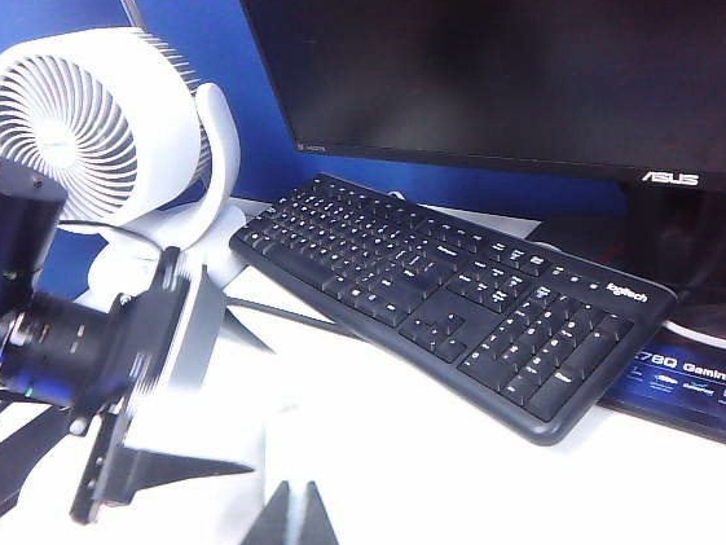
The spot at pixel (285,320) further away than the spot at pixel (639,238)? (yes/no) Yes.
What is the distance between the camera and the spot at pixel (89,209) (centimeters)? 61.4 centimetres.
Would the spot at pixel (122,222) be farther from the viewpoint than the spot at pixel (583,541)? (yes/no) Yes.
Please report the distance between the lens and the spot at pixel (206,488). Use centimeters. 42.8 centimetres.
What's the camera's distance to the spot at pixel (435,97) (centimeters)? 40.7 centimetres.
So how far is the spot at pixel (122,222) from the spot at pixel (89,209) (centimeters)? 3.4 centimetres.
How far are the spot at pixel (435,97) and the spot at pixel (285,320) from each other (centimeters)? 25.6 centimetres.
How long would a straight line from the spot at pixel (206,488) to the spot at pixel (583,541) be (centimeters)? 25.3 centimetres.
